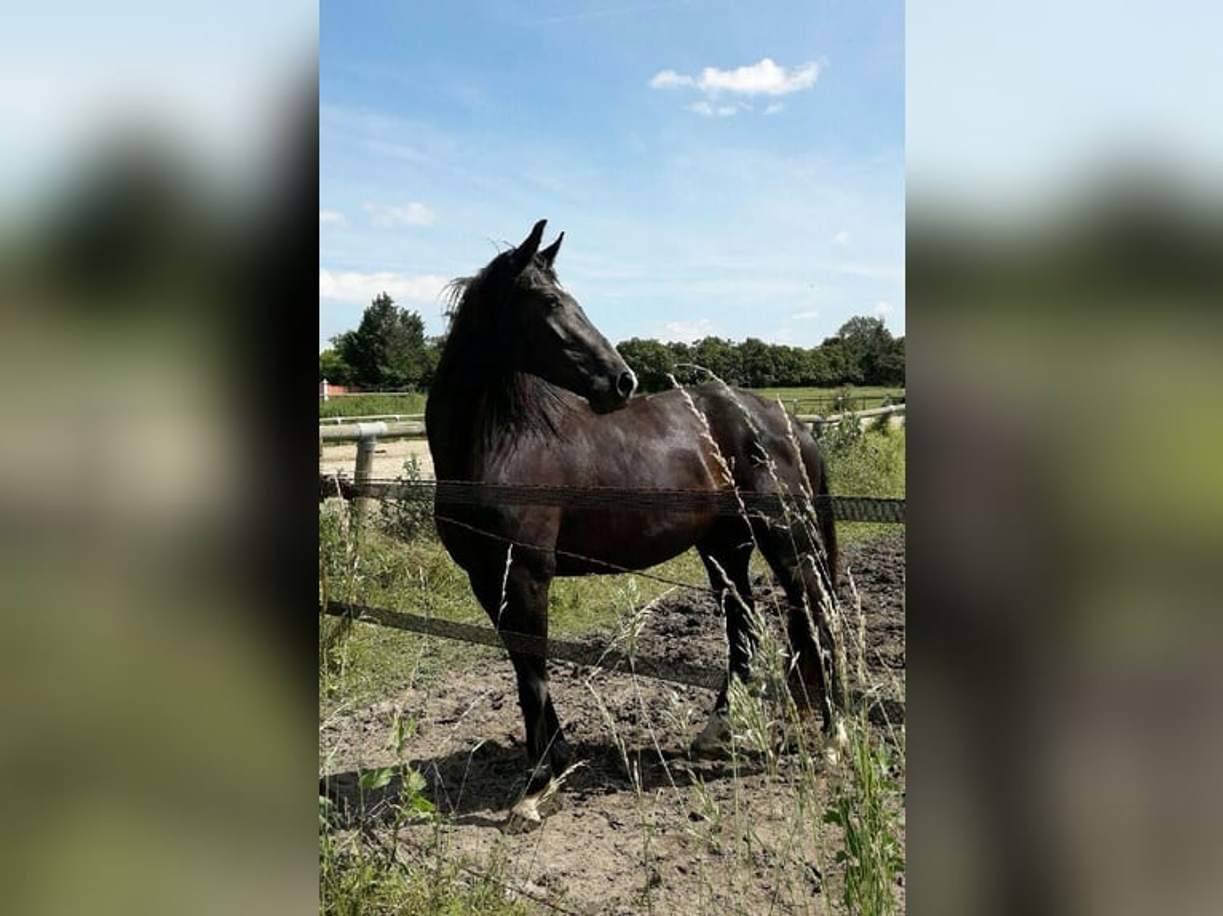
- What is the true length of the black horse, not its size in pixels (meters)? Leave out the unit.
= 2.28
